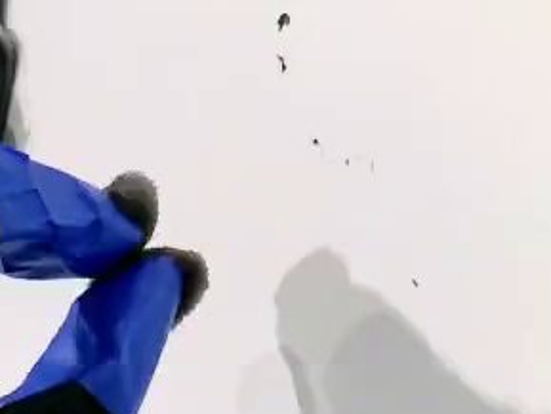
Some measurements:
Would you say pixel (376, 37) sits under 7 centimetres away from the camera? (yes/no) no
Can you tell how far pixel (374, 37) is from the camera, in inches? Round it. about 6 inches
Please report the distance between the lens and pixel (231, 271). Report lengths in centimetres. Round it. about 18 centimetres
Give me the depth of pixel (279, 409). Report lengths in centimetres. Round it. about 16 centimetres
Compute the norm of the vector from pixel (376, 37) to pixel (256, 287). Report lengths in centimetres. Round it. about 5 centimetres
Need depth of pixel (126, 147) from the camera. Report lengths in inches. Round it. about 9 inches
